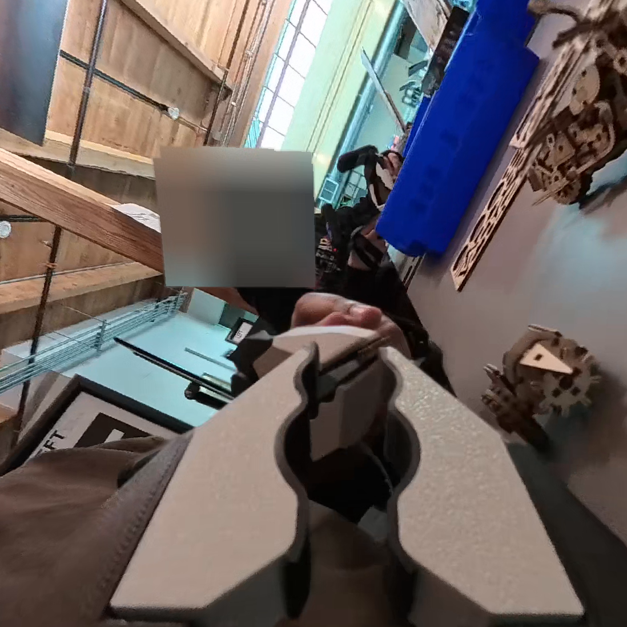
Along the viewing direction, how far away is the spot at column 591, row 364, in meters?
0.176 m

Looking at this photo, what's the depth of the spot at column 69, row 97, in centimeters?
411.1 cm

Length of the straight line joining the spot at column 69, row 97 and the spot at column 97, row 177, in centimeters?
74.1 cm

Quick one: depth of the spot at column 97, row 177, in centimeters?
470.9 cm

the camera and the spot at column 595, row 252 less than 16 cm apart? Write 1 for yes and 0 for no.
0

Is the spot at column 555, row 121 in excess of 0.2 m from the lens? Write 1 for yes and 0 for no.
1

